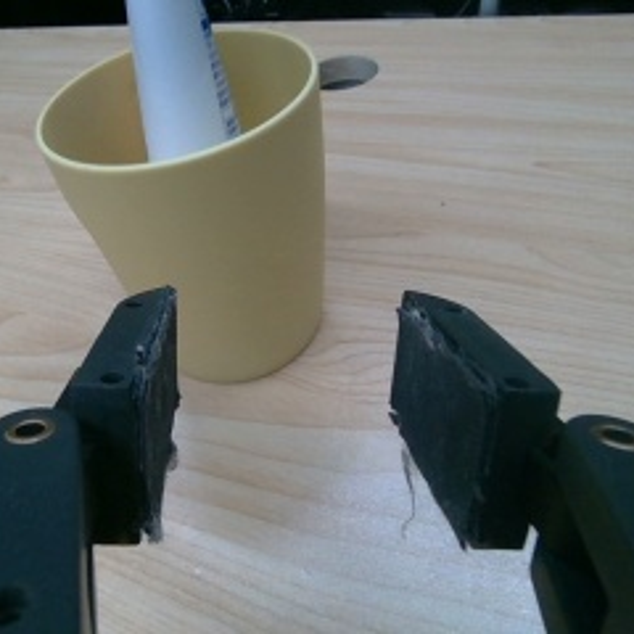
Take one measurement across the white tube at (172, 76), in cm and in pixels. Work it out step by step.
Physical size ~ 2.6 cm
Edge pixels: (136, 83), (222, 69)
Size in pixels = sqrt((222 - 136)**2 + (83 - 69)**2) = 87 px
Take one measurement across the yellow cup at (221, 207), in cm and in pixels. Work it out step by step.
Physical size ~ 7.1 cm
Edge pixels: (97, 240), (324, 180)
Size in pixels = sqrt((324 - 97)**2 + (240 - 180)**2) = 235 px
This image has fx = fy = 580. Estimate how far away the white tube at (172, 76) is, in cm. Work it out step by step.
Depth = focal length * physical size / size in pixels = 580 * 2.6 / 87 = 17.3 cm
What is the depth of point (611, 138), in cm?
27.6
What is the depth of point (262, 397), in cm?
21.2
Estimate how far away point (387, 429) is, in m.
0.193
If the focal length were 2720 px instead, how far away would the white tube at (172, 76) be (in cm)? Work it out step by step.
Depth = focal length * physical size / size in pixels = 2720 * 2.6 / 87 = 81.3 cm
